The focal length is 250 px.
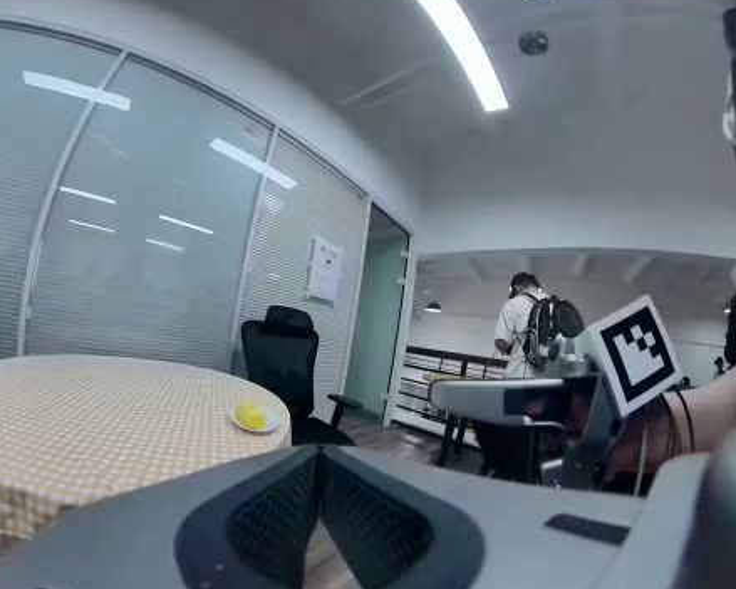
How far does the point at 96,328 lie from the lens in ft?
2.359

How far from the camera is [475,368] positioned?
2.725 meters

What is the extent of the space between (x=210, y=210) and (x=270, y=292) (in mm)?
622

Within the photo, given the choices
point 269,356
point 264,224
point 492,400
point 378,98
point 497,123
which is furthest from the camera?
point 497,123

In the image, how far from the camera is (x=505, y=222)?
108.02 inches

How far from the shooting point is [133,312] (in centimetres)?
86.8

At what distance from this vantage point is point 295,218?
1.708 metres

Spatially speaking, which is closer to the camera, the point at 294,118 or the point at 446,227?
the point at 294,118

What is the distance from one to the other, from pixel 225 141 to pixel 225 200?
38.3cm

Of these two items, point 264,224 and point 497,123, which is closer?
point 264,224

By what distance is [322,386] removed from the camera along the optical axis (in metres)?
1.935

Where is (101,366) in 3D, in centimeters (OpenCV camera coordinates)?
(-93.4, 23.9, 56.6)

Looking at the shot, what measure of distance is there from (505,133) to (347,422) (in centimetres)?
387.7

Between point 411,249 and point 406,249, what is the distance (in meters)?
0.071

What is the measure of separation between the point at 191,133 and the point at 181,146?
113 millimetres

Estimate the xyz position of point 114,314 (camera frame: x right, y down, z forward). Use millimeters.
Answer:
(-1136, 62, 795)

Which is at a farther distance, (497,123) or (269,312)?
(497,123)

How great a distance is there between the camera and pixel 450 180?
3.220 m

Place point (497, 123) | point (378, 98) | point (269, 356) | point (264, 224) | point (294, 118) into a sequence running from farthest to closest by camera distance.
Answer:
point (497, 123) → point (378, 98) → point (294, 118) → point (264, 224) → point (269, 356)

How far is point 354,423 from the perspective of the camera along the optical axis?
8.549 ft

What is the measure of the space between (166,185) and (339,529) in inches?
59.39

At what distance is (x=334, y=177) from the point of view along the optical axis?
2.046 m

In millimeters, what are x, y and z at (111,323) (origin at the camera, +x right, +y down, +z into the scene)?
(-1149, 101, 781)
